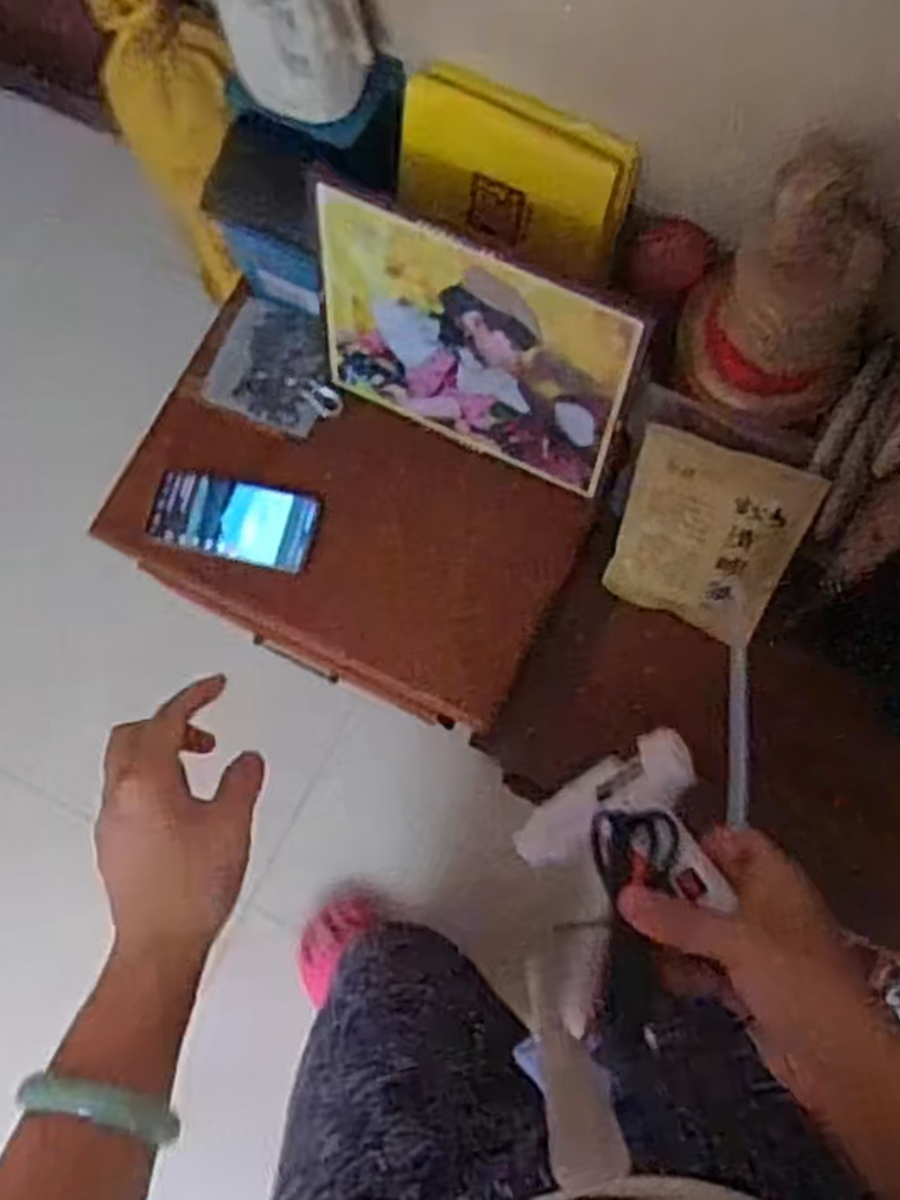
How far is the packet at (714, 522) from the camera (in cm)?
92.5
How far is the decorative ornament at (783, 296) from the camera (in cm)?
75.3
